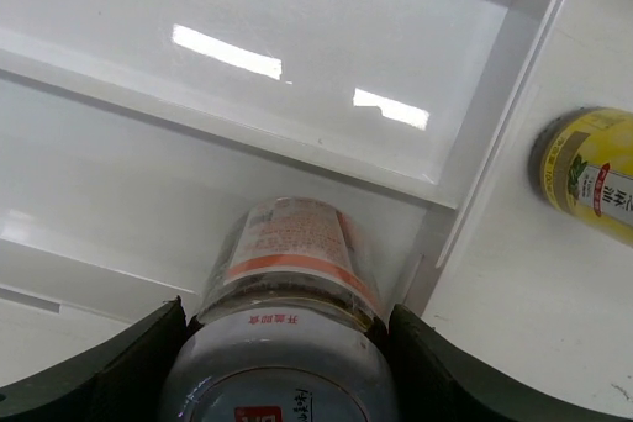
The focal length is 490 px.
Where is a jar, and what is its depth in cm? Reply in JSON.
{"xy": [278, 409], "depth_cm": 10.2}
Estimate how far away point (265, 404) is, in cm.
10.1
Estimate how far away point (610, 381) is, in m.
0.251
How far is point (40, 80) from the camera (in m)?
0.190
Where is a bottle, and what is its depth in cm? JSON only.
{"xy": [621, 170], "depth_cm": 14.8}
